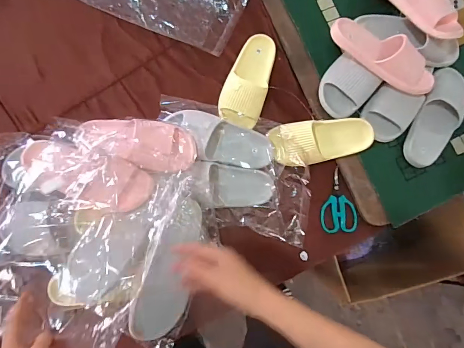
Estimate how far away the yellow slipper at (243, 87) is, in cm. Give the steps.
Edge pixels: (263, 34), (233, 124)
True size parallel to the image plane ≈ 22.1 cm
Apparent size = √((263 − 233)² + (124 − 34)²) = 95 px
Focal length ≈ 340 px
Depth = focal length × true size / apparent size = 340 × 22.1 / 95 = 79.1 cm
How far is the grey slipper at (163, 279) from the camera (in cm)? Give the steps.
Edge pixels: (196, 201), (144, 343)
True size parallel to the image plane ≈ 30.9 cm
Apparent size = √((196 − 144)² + (343 − 201)²) = 151 px
Depth = focal length × true size / apparent size = 340 × 30.9 / 151 = 69.6 cm
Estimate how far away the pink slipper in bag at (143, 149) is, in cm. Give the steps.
Edge pixels: (79, 125), (196, 157)
True size parallel to the image plane ≈ 24.4 cm
Apparent size = √((196 − 79)² + (157 − 125)²) = 121 px
Depth = focal length × true size / apparent size = 340 × 24.4 / 121 = 68.6 cm
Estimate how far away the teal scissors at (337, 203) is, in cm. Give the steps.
Edge pixels: (335, 167), (340, 232)
True size parallel to the image plane ≈ 15.4 cm
Apparent size = √((340 − 335)² + (232 − 167)²) = 65 px
Depth = focal length × true size / apparent size = 340 × 15.4 / 65 = 80.6 cm
